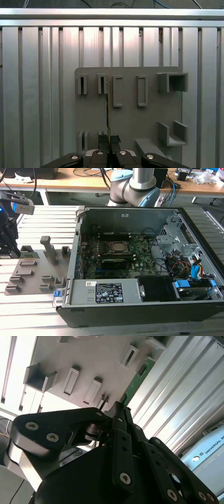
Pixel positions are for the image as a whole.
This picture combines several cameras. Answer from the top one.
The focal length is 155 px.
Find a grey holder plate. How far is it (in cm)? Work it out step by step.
Position in the image: (130, 123)
Edges: (75, 114), (181, 114)
Apparent span = 181 - 75 = 106 px
Actual span: about 20.7 cm
Depth = focal length * actual span / apparent span = 155 * 20.7 / 106 = 30.3 cm
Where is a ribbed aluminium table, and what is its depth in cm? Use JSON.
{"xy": [33, 85], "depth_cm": 30.4}
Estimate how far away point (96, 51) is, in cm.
30.6
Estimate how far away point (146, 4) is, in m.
1.141
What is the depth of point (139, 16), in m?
0.306
